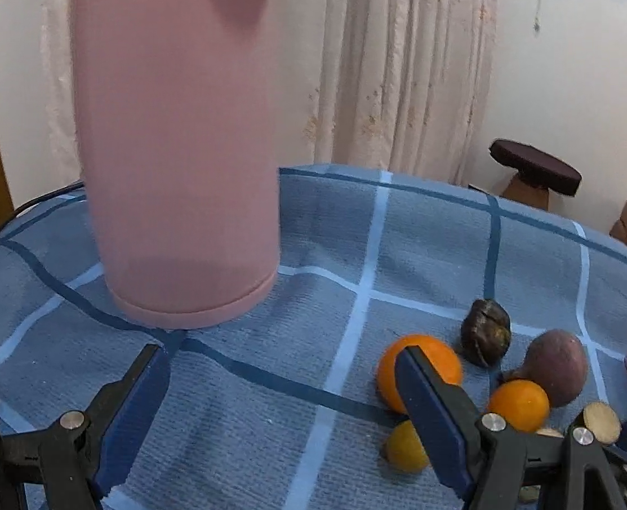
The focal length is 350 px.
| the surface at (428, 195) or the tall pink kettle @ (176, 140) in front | the tall pink kettle @ (176, 140) |
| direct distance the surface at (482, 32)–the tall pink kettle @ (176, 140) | 232.3 centimetres |
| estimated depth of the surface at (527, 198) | 174.7 centimetres |
